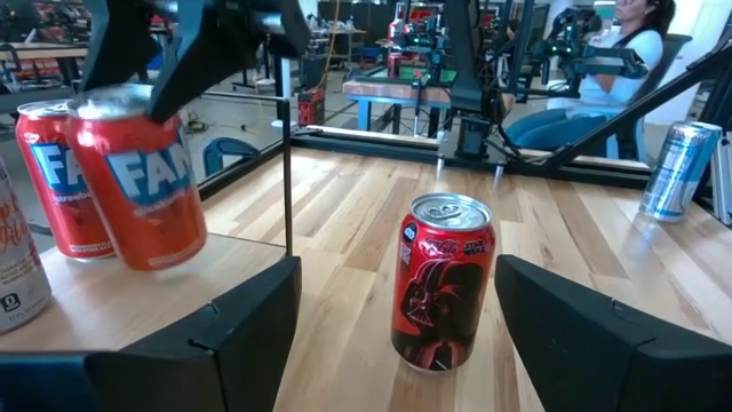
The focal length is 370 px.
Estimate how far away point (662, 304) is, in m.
0.361
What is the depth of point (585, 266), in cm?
41.9
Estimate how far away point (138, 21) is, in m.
0.259
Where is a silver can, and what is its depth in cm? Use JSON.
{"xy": [692, 137], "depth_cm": 47.5}
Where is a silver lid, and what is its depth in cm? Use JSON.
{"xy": [448, 211], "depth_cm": 24.7}
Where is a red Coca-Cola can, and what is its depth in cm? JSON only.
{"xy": [446, 234], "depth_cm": 22.7}
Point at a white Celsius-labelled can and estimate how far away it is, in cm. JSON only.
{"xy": [24, 280], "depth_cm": 24.1}
